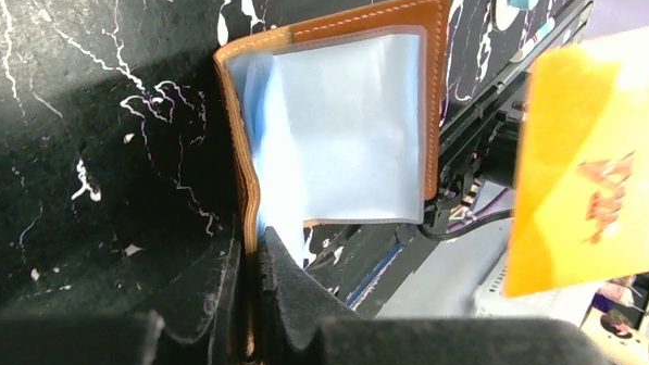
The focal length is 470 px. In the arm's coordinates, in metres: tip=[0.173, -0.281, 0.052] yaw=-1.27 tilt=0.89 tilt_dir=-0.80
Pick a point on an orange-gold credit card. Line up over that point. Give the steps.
Orange-gold credit card: pixel (611, 164)
Where the gripper would land: (171, 188)
Offset right in the image ≈ 0.059 m
Offset up in the image ≈ 0.029 m
Image right, in the arm's axes = (cos(yaw), sin(yaw)) = (cos(-1.27), sin(-1.27)) = (0.296, -0.955)
Image up, in the arm's axes = (-sin(yaw), cos(yaw)) = (0.955, 0.296)
Move = offset right × image right + offset up × image up = 0.059 × (0.296, -0.955) + 0.029 × (0.955, 0.296) = (0.045, -0.048) m
Target = tip + move = (0.173, -0.281) + (0.045, -0.048) = (0.218, -0.329) m
Length of the move = √(0.045² + (-0.048)²) = 0.066 m
Already lined up (within 0.02 m)? 0.066 ≥ 0.02, so no
